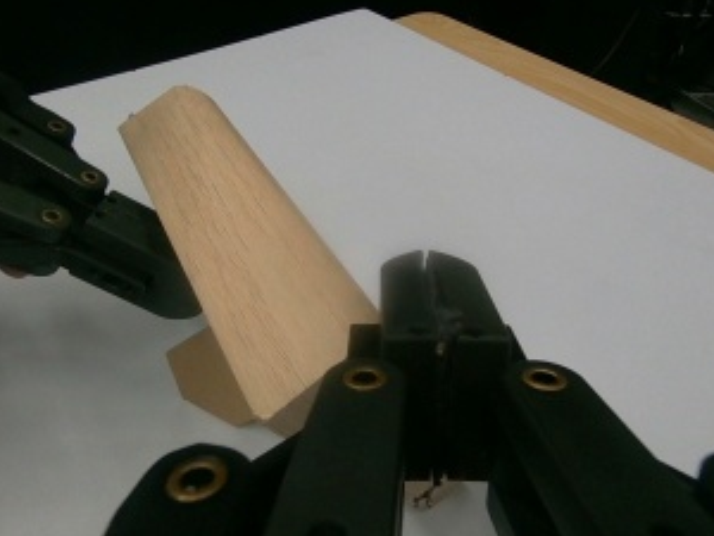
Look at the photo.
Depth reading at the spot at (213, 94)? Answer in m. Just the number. 0.421
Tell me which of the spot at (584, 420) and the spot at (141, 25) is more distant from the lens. spot at (141, 25)
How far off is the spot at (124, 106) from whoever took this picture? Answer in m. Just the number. 0.407
